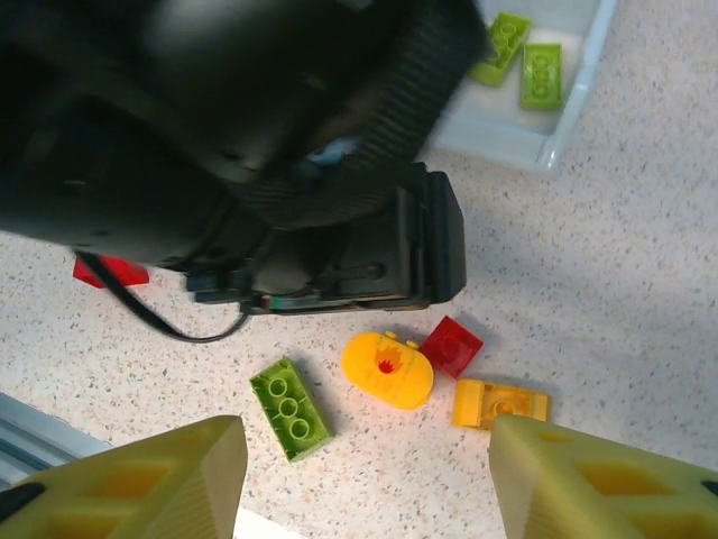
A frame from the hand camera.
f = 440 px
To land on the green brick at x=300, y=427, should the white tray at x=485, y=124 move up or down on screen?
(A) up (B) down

(B) down

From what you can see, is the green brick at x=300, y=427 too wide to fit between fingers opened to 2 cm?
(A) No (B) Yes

(B) Yes

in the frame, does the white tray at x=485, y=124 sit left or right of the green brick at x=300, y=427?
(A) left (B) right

(B) right

